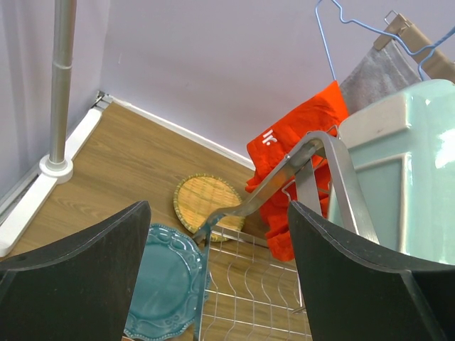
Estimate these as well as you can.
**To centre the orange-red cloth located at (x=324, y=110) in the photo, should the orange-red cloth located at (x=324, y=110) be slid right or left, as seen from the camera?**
left

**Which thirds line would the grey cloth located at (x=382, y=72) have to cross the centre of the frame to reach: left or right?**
left

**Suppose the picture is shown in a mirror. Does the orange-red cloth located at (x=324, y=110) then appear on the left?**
yes

